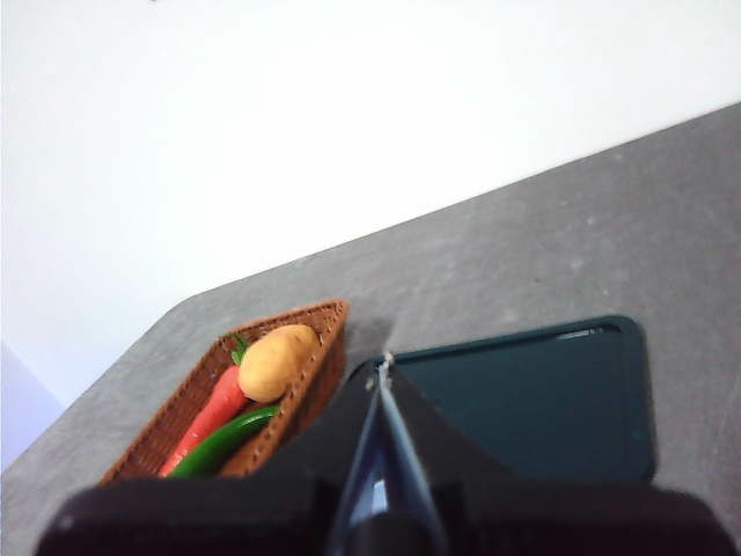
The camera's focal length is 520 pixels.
How far must the end effector move forward until its tips are level with the basket located at (303, 395), in centimetres? Round it.
=> Roughly 27 centimeters ahead of the tips.
Side offset from my fingertips to the tray located at (544, 395), in centimetres? Round it.
=> Looks like 12 centimeters right.
Relative to the hand, does the basket located at (303, 395) fall on the left or right?
=> Left!
what's the forward distance to the tray located at (544, 395) from the fingertips along the gripper's axis
[centimetres] Round it.
=> That'd be 22 centimeters.
